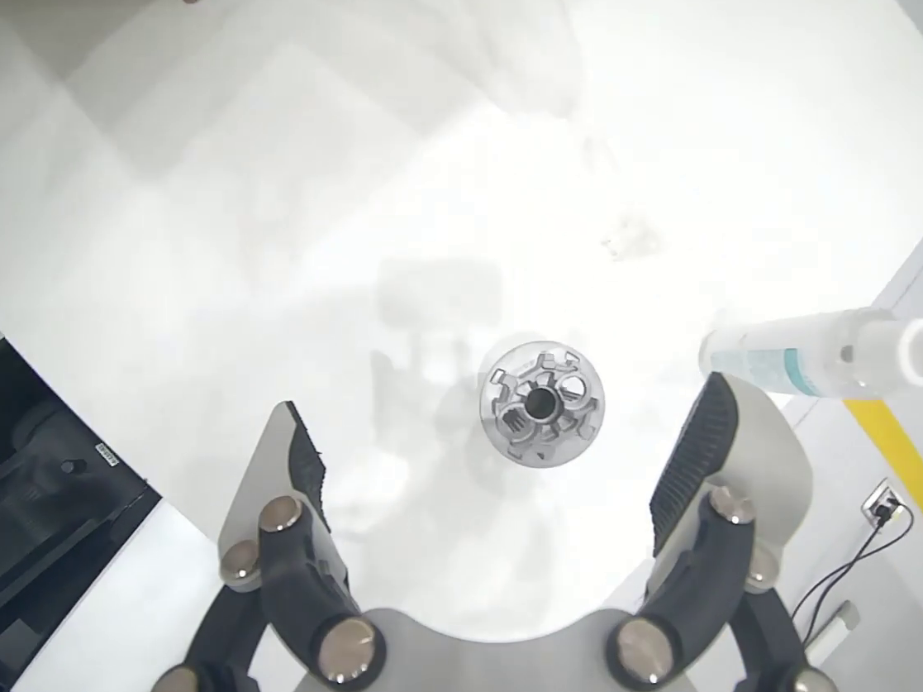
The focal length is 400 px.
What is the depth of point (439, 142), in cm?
22.7
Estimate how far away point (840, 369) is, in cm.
16.1
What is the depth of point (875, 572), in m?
1.02
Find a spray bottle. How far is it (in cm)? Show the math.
Position in the image: (834, 358)
Edges: (852, 309), (862, 400)
Span in pixels = √((862 − 852)² + (400 − 309)²) = 92 px
Actual span ≈ 3.8 cm
Distance = focal length × actual span / span in pixels = 400 × 3.8 / 92 = 16.5 cm
